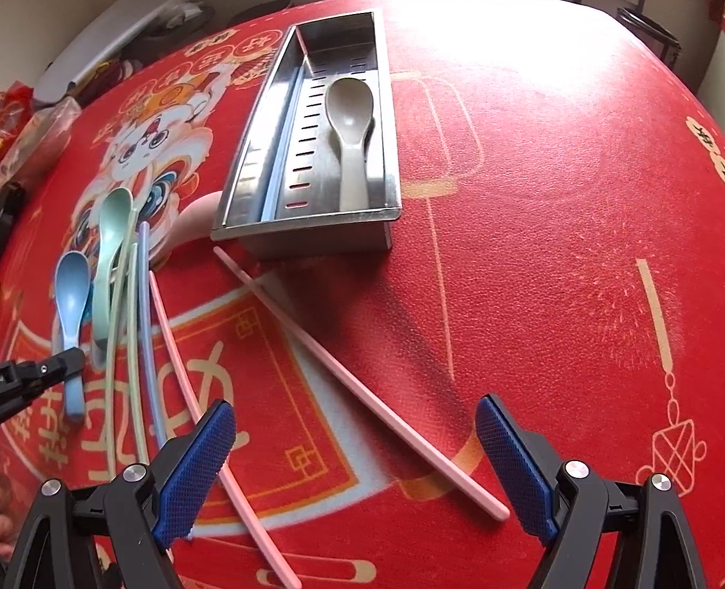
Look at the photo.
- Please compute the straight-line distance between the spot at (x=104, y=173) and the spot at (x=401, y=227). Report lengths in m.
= 0.363
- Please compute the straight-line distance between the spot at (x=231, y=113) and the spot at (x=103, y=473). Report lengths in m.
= 0.328
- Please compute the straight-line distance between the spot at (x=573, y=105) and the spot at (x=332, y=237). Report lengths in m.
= 0.245
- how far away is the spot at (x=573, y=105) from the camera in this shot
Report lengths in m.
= 0.212
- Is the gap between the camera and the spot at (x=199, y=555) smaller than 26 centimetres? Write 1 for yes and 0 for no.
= 1
